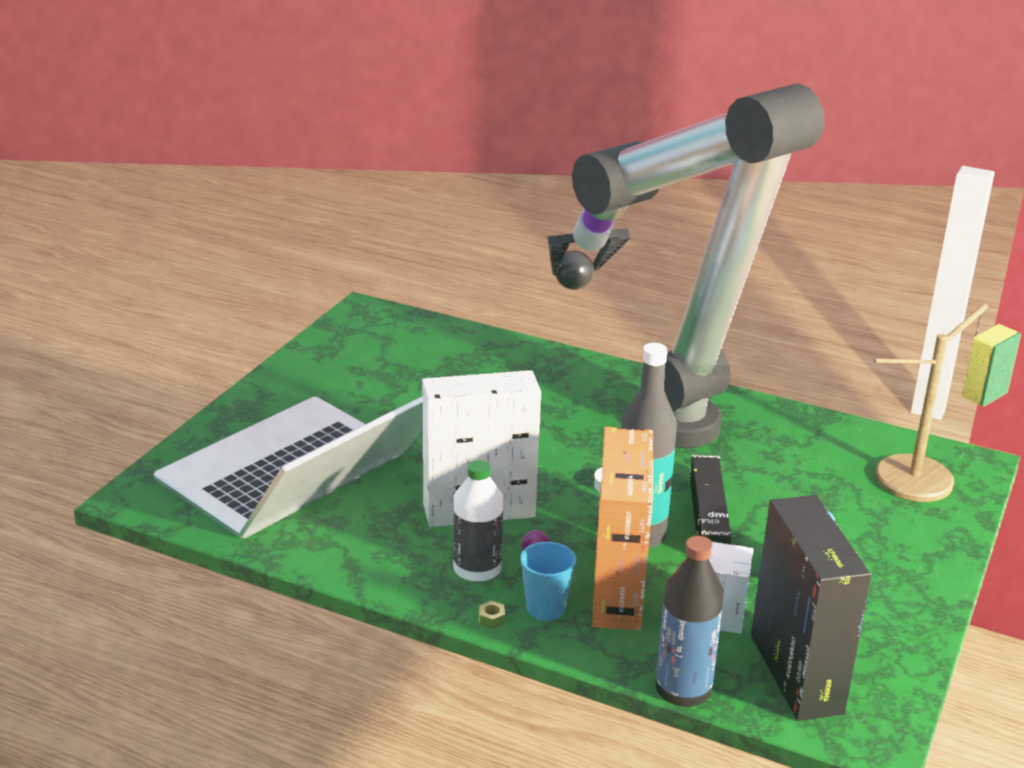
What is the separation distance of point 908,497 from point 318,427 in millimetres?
905

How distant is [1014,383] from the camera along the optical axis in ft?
9.334

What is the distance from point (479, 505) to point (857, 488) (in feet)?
2.052

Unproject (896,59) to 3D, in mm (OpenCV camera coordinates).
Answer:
(1330, -1123, 5034)

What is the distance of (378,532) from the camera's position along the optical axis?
2.065 meters

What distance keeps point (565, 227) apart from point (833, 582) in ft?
10.874

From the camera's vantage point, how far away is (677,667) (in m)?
1.747

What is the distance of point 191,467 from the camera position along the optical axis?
2173 millimetres

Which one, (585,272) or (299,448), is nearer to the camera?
(299,448)

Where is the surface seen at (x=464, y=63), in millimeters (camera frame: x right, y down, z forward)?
(-165, -1115, 5059)

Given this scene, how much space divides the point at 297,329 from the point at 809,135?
2.491 metres

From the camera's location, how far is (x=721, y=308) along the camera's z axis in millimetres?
2137

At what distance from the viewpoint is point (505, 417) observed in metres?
2.008

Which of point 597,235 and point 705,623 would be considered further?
point 597,235

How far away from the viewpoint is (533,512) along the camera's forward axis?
210.1cm

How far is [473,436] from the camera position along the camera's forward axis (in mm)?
2014

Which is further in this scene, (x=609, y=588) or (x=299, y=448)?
(x=299, y=448)
